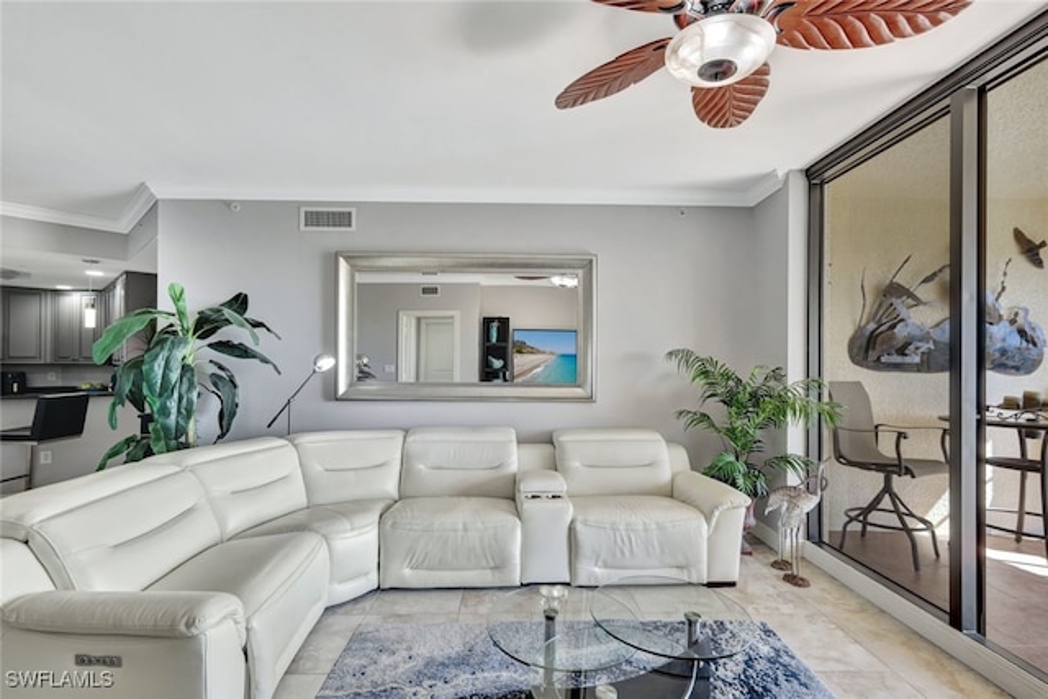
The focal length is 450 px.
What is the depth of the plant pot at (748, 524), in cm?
303.3
